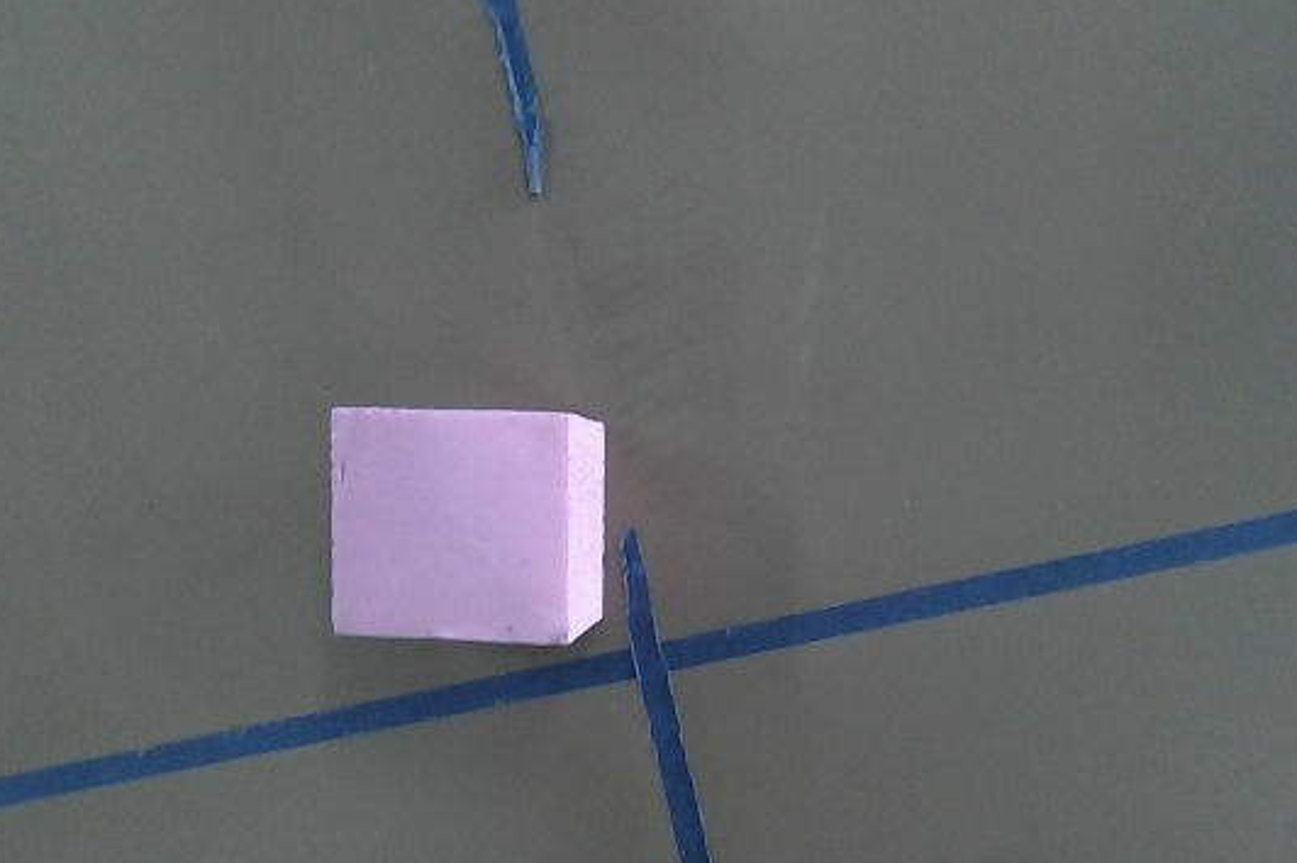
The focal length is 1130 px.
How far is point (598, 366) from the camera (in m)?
0.34
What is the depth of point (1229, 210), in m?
0.32
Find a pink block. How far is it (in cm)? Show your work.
Location: (469, 532)
Edge pixels: (464, 636), (469, 409)
Apparent size = sqrt((469 - 464)**2 + (636 - 409)**2) = 227 px
Physical size ~ 5.7 cm
Distance = focal length * physical size / apparent size = 1130 * 5.7 / 227 = 28.4 cm
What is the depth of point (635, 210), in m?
0.34
